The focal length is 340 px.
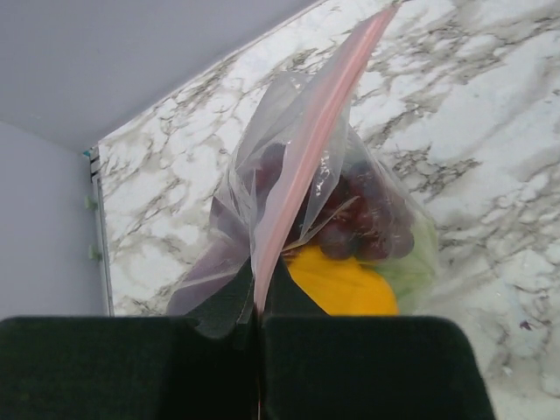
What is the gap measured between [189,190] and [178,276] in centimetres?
13.2

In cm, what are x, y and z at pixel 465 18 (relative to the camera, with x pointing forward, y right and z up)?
(41.8, 22.6, 24.1)

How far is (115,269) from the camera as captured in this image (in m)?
0.55

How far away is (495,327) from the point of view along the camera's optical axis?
1.090 feet

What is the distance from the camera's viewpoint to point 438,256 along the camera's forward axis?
36.8cm

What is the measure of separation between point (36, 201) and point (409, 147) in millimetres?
577

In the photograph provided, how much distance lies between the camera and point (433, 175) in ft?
1.28

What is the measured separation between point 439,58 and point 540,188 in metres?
0.20

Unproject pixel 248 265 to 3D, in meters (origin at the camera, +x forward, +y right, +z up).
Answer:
(0.121, -0.012, -0.018)

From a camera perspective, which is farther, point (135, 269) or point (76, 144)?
point (76, 144)

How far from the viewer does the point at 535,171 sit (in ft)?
1.15

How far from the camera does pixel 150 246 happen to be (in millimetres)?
534

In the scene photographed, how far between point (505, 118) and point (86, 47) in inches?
21.92

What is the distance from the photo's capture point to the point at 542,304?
32.2cm

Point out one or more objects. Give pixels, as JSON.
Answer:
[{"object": "pink zipper", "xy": [315, 149]}]

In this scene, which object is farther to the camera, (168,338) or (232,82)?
(232,82)

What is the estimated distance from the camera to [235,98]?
536 millimetres
